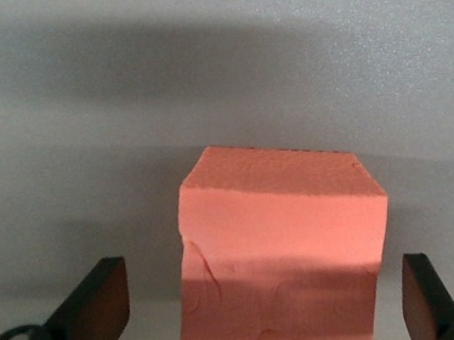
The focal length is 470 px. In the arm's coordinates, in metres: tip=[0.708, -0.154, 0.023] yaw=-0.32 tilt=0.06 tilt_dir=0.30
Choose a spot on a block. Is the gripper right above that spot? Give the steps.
Block: at (281, 278)
Spot straight below the gripper: (267, 273)
Gap right in the picture ~ 0.004 m
Gap up in the picture ~ 0.011 m
Picture right, in the arm's axes = (cos(yaw), sin(yaw)) = (cos(-0.32), sin(-0.32)) = (0.949, -0.315)
Picture up, in the arm's axes = (-sin(yaw), cos(yaw)) = (0.315, 0.949)
Move = gap right * picture right + gap up * picture up = 0.004 * (0.949, -0.315) + 0.011 * (0.315, 0.949) = (0.007, 0.009) m
New position = tip + move = (0.708, -0.154) + (0.007, 0.009) = (0.715, -0.145) m
Length of the move = sqrt(0.007**2 + 0.009**2) = 0.011 m
Lined up (within 0.02 m)? 0.011 < 0.02, so yes
